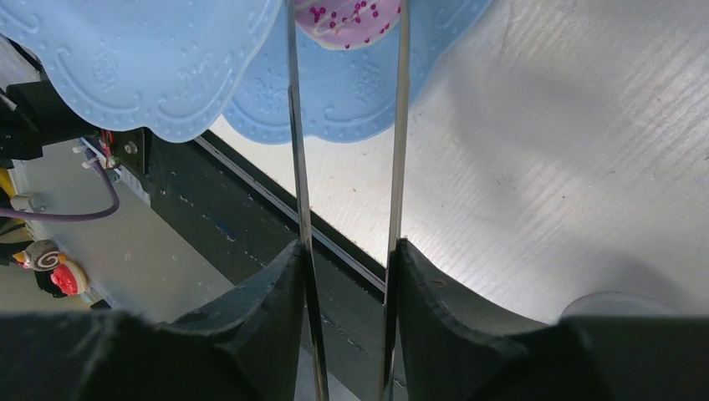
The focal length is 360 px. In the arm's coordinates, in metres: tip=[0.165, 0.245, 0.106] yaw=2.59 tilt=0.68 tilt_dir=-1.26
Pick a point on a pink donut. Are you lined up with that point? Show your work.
Pink donut: at (345, 24)
Spot straight below the gripper: (433, 175)
Offset right in the image ≈ -0.043 m
Offset up in the image ≈ 0.083 m
Image right, in the arm's axes = (cos(yaw), sin(yaw)) = (cos(2.59), sin(2.59)) = (-0.852, 0.524)
Image up, in the arm's axes = (-sin(yaw), cos(yaw)) = (-0.524, -0.852)
Move = offset right · image right + offset up · image up = -0.043 · (-0.852, 0.524) + 0.083 · (-0.524, -0.852) = (-0.007, -0.093) m
New position = tip + move = (0.165, 0.245) + (-0.007, -0.093) = (0.158, 0.152) m
Length of the move = √((-0.007)² + (-0.093)²) = 0.093 m
Lined up (within 0.02 m)? 0.093 ≥ 0.02, so no
